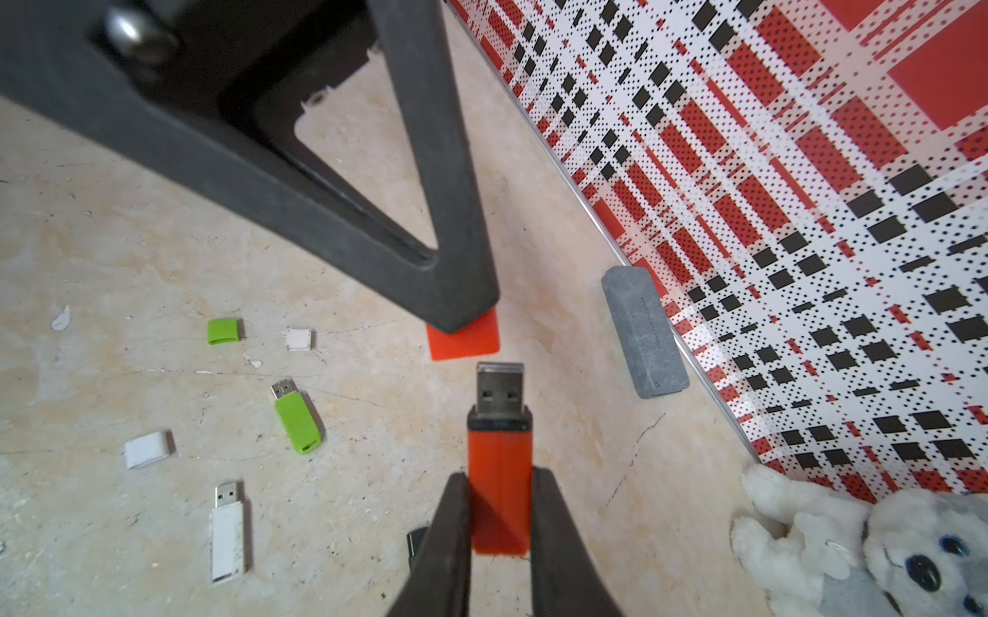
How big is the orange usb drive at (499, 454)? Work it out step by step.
Actual span ≈ 5.1 cm
Edge pixels: (499, 363), (499, 554)
Apparent span = 554 - 363 = 191 px
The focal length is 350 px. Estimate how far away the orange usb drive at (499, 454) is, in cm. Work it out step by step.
Distance = focal length · actual span / apparent span = 350 · 5.1 / 191 = 9.3 cm
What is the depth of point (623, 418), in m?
0.406
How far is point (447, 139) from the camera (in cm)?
6.1
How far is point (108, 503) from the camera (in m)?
0.212
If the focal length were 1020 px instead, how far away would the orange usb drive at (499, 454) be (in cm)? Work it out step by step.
Distance = focal length · actual span / apparent span = 1020 · 5.1 / 191 = 27.2 cm
